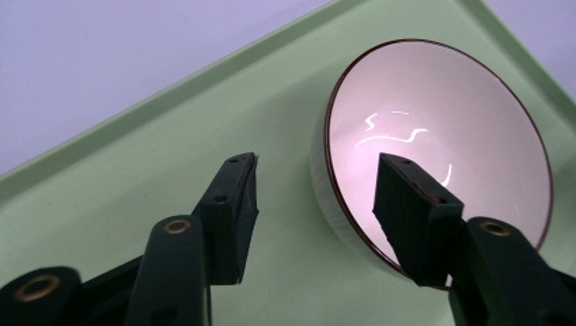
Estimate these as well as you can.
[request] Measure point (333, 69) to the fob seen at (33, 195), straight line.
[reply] fob not visible
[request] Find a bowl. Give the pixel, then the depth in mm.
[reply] (440, 136), 175 millimetres
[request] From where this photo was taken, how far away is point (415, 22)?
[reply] around 241 millimetres
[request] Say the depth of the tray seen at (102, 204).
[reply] around 150 millimetres
